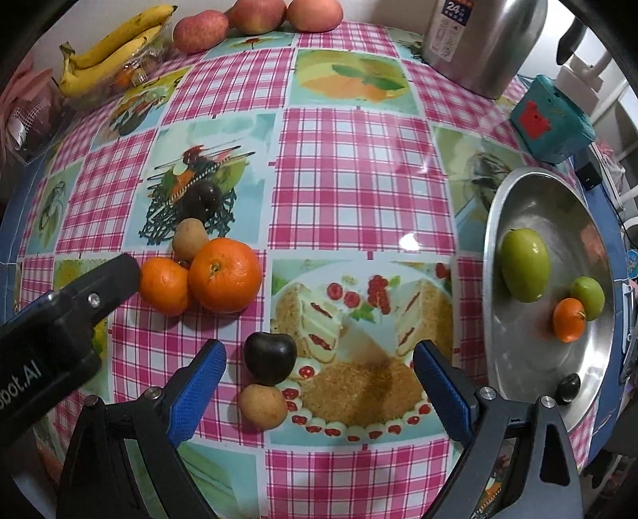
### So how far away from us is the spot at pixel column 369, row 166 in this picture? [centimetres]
15.6 centimetres from the camera.

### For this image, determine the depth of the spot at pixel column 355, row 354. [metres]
Approximately 0.134 metres.

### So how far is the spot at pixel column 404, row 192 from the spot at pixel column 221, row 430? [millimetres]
Somewhere around 197 millimetres.

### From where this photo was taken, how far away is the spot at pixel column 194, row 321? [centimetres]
Depth: 13.6 centimetres.

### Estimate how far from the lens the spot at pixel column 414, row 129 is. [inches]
The spot at pixel column 414, row 129 sits about 6.5 inches away.

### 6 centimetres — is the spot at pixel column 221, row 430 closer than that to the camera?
no

